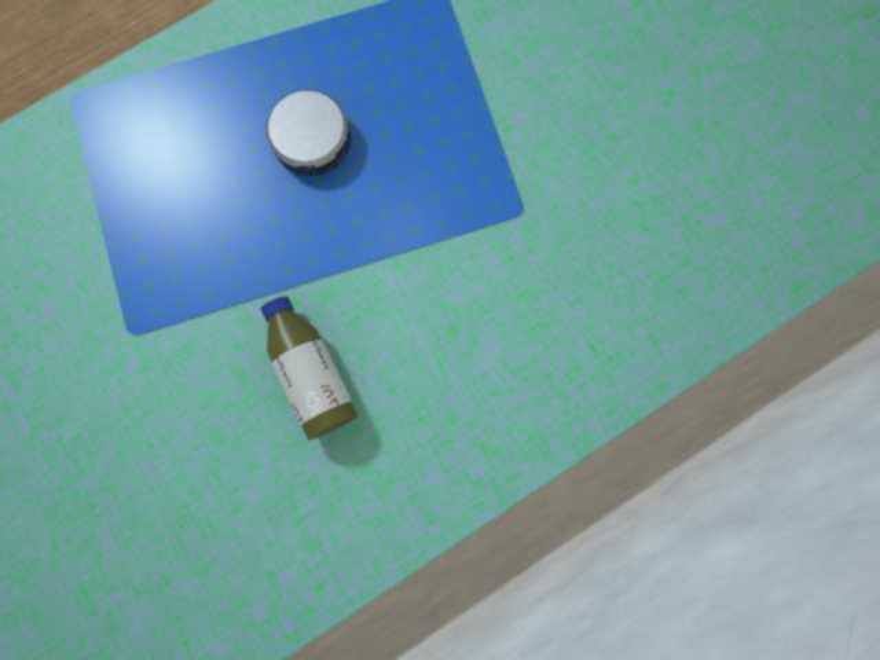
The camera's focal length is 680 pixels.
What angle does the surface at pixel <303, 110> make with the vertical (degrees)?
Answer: 90 deg.
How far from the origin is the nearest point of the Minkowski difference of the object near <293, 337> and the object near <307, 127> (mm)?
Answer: 136 millimeters.
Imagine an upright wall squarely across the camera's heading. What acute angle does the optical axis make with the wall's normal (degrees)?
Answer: 80 deg.
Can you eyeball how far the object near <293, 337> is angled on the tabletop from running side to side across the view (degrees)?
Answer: 63 deg.
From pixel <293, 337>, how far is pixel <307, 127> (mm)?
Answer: 223 millimeters.
